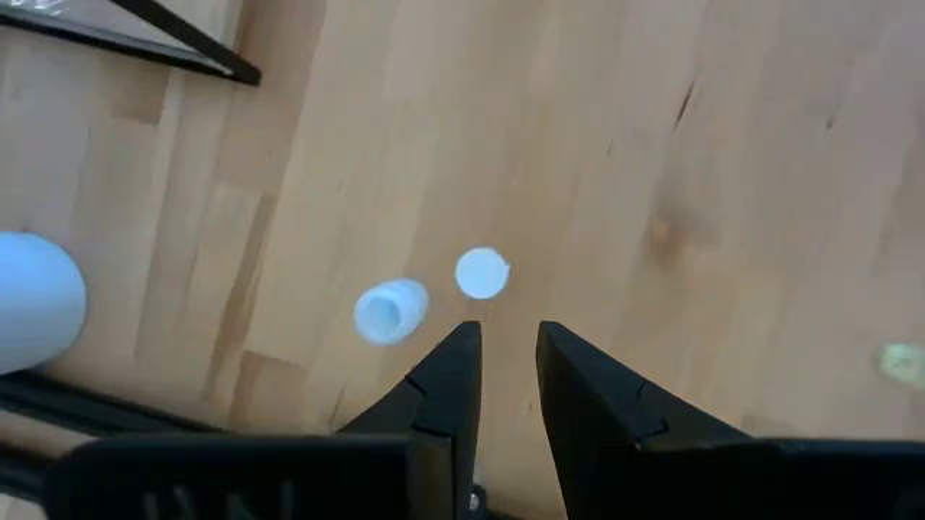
the white bottle at 44,289 distance along gripper axis: 0.179m.
fingertip-to-white bottle at 44,289 lateral offset: Left by 0.285m.
